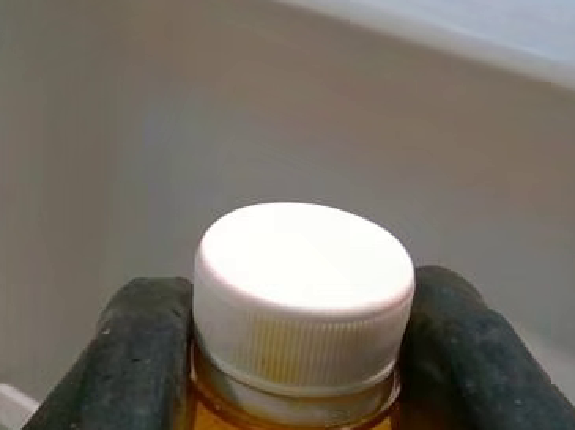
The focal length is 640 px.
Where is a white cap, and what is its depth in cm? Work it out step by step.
Location: (303, 285)
Endpoints: (194, 314), (408, 314)
Span in the image = 408 - 194 = 214 px
Actual span: about 2.6 cm
Depth = focal length * actual span / span in the image = 640 * 2.6 / 214 = 7.8 cm
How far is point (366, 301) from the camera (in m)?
0.072
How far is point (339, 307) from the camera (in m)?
0.070
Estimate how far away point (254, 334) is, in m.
0.072
